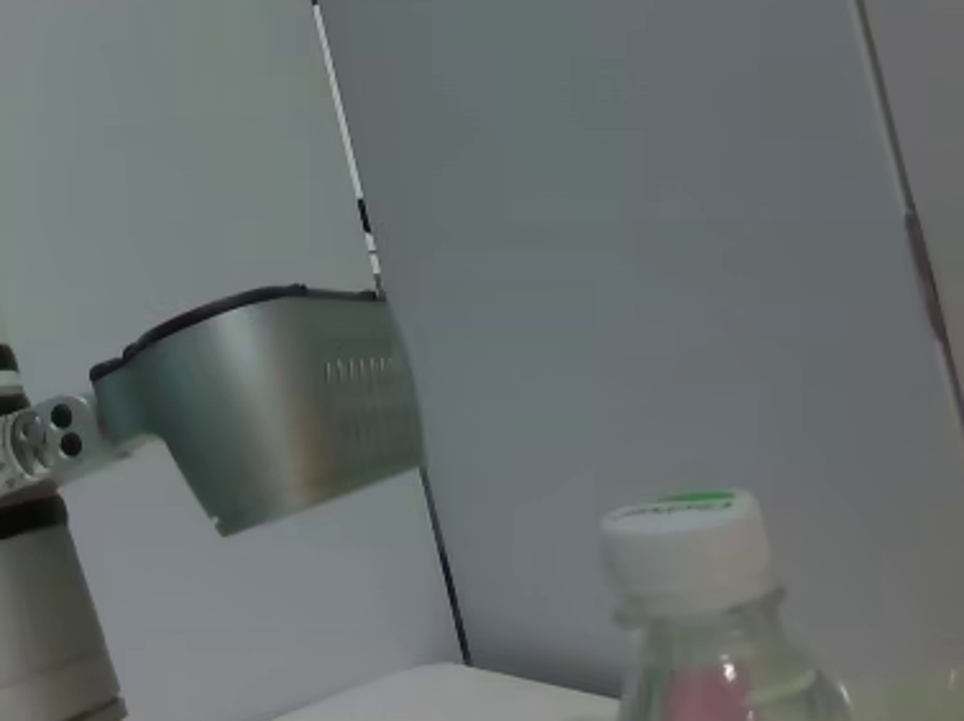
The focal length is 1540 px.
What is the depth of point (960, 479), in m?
0.58
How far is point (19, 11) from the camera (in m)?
0.87
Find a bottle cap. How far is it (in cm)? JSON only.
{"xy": [686, 556], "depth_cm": 29.6}
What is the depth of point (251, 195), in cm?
91.4
